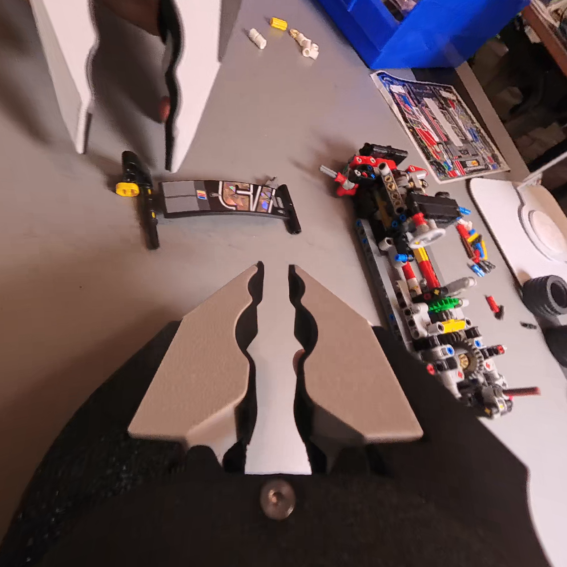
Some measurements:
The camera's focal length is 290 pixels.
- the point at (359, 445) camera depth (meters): 0.063
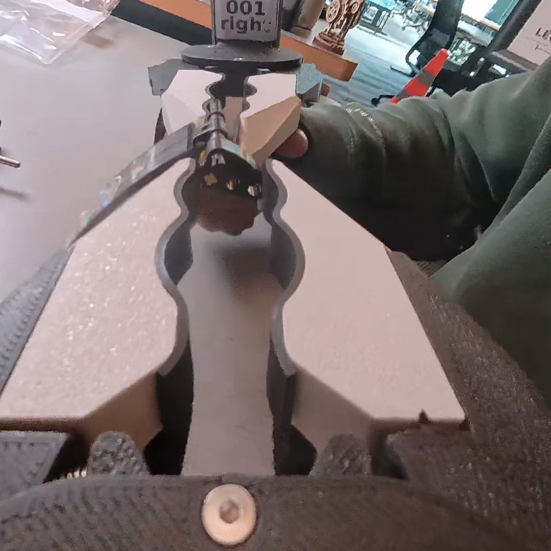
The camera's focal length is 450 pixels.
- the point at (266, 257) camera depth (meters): 0.341
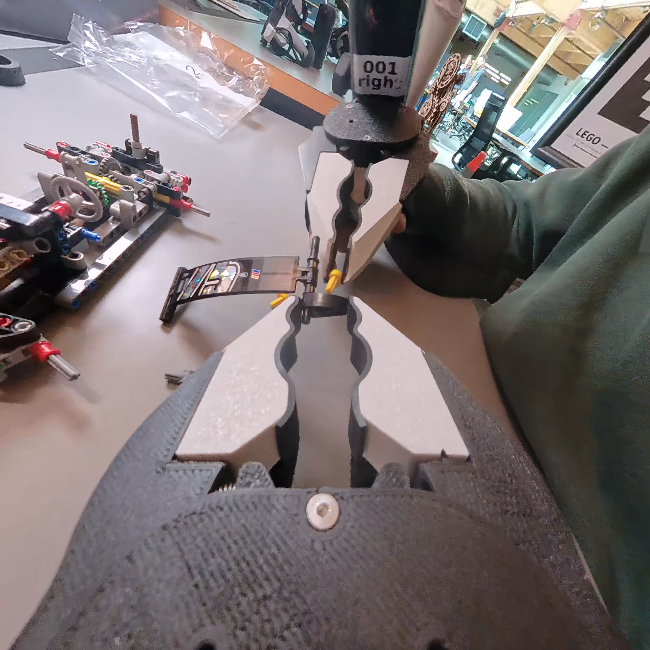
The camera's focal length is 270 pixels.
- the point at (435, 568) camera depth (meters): 0.043
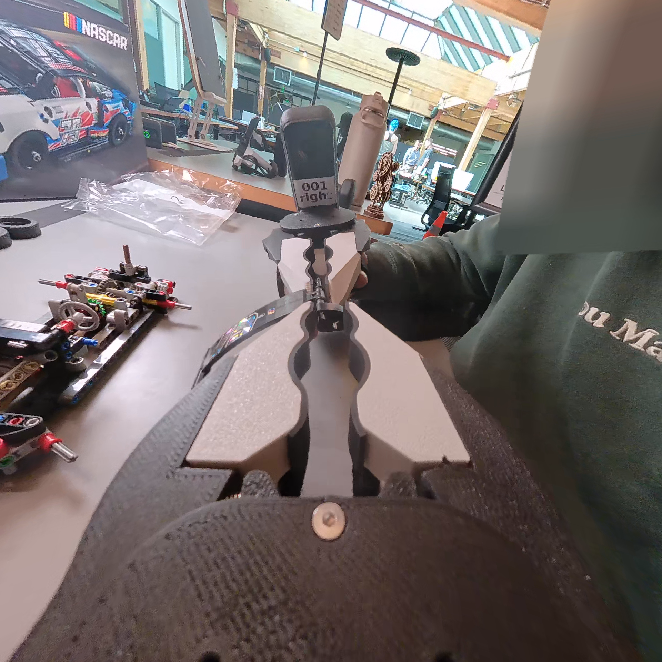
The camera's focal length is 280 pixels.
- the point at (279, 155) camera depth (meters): 0.854
